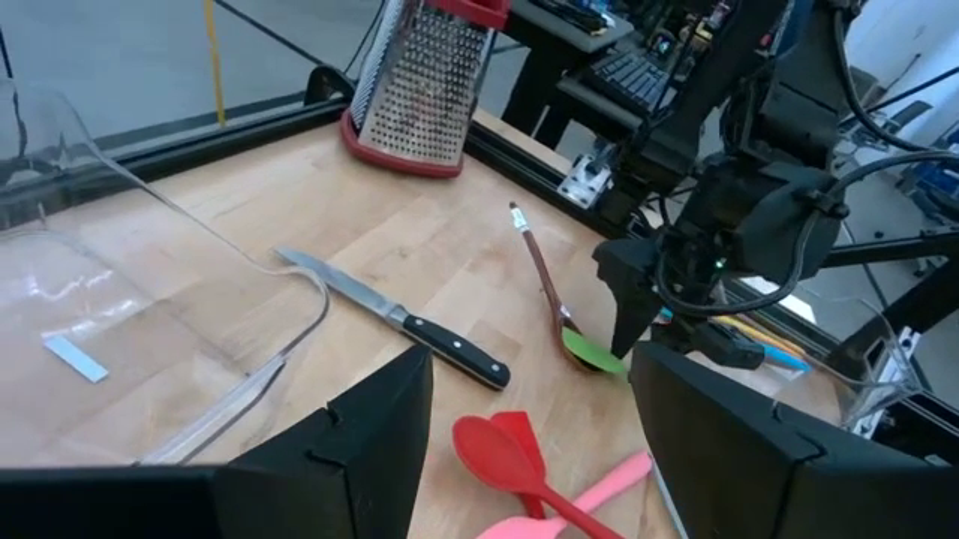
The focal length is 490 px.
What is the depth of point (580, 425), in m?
0.402
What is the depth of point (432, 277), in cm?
46.8
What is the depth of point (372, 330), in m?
0.392
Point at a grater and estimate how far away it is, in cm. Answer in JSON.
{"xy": [405, 122], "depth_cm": 54.8}
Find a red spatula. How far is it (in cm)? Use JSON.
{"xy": [511, 418], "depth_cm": 37.7}
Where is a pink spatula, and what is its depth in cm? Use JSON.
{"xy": [601, 491], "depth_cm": 35.3}
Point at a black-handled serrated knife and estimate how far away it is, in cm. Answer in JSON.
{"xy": [454, 349], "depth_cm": 39.1}
